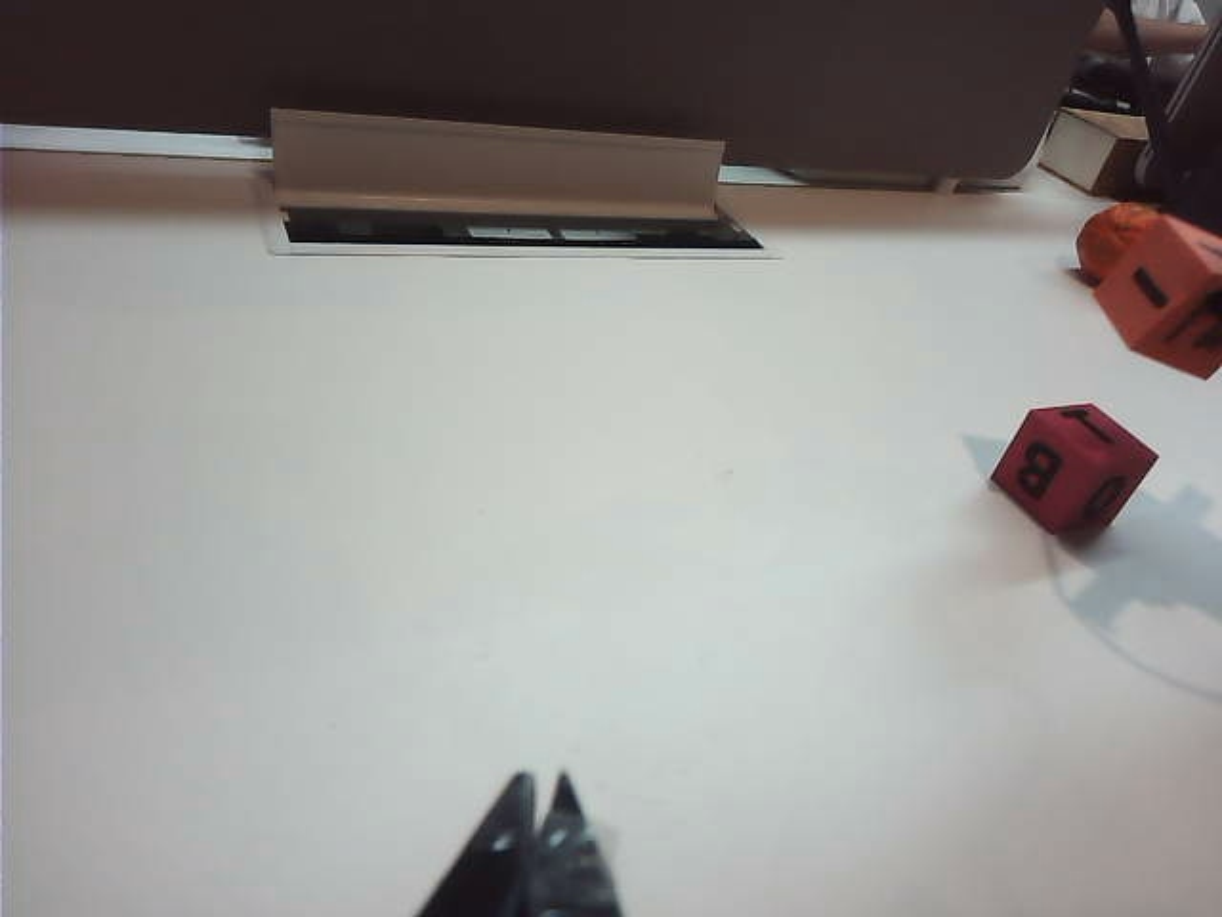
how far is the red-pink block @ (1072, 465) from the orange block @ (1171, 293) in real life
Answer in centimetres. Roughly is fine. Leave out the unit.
10

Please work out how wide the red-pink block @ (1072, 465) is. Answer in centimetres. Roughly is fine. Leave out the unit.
7

